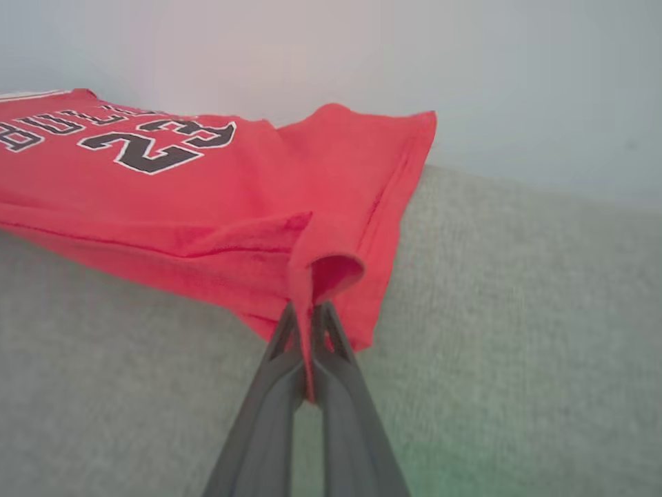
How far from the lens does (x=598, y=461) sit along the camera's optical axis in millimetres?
128

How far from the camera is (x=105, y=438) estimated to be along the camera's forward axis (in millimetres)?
119

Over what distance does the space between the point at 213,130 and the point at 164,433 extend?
0.219 meters

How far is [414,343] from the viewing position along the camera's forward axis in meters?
0.152

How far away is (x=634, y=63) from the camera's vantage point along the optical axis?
27.7 cm

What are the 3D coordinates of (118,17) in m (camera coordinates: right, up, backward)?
(-0.233, 0.254, -0.349)

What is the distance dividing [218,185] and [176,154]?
0.164ft

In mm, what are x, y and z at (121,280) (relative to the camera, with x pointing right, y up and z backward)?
(-104, -16, -161)

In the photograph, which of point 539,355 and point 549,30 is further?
point 549,30

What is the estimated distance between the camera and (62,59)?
408 millimetres

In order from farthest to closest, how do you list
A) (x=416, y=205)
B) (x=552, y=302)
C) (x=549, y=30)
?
1. (x=549, y=30)
2. (x=416, y=205)
3. (x=552, y=302)

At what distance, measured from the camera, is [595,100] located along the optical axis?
306 millimetres

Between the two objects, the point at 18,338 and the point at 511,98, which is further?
the point at 511,98

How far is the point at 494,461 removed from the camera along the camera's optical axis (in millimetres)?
125

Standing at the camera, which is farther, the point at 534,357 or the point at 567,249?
the point at 567,249

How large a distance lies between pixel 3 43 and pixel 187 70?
0.290 meters

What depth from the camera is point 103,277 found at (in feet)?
0.529

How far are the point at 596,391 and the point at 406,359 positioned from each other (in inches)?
3.10

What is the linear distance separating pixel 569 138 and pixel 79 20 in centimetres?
54.2

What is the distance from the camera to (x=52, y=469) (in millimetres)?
111

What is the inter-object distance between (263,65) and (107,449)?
357 mm

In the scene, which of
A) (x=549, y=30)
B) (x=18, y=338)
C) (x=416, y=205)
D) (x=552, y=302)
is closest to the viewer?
(x=18, y=338)

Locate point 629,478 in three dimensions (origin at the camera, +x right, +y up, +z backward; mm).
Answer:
(109, -83, -125)
